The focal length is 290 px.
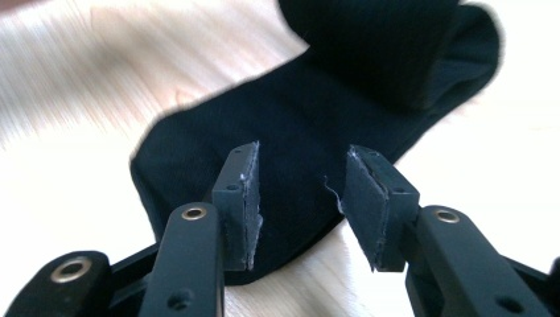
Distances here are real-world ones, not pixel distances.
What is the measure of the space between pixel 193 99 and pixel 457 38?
16.3 cm

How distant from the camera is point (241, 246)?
0.074m

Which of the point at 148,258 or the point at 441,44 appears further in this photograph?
the point at 441,44

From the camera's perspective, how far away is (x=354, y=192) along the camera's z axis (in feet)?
0.296

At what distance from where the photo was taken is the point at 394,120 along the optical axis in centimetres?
14.6

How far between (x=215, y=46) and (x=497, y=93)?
0.569 ft

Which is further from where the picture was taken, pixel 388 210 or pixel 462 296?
pixel 388 210

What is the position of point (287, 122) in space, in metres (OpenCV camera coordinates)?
(0.004, -0.019, 0.151)

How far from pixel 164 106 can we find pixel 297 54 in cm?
8.9

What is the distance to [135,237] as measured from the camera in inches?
4.76

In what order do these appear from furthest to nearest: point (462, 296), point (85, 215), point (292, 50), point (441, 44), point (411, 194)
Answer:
point (292, 50), point (85, 215), point (441, 44), point (411, 194), point (462, 296)

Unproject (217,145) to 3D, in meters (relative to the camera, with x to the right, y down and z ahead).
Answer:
(-0.030, -0.006, 0.138)

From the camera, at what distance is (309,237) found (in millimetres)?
103

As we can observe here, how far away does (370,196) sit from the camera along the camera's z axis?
0.078 m

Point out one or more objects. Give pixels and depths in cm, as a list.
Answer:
- table (79, 93): 17.4 cm

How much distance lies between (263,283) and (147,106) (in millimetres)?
119

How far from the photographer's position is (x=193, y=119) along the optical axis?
0.153 metres

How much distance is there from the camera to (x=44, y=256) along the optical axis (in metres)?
0.120
